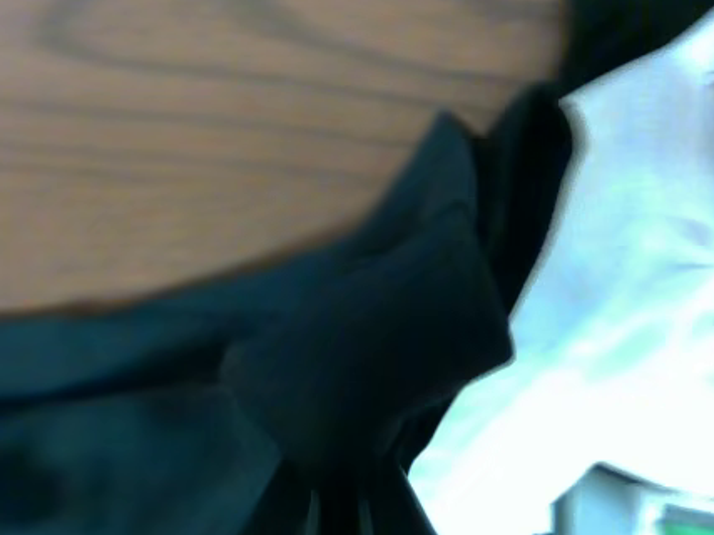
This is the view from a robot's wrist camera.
- closer: the point at 597,189 or the point at 189,239: The point at 597,189.
- the point at 34,184 ↔ the point at 97,99 distance: 1.9 in.
- spatial distance the point at 189,239 to the point at 679,293: 6.9 in.
- more remote of the point at 97,99 and the point at 679,293: The point at 97,99.
- deeper of the point at 34,184 and the point at 614,281: The point at 34,184.
- camera-to-point at 619,159 distance: 6.8 in.
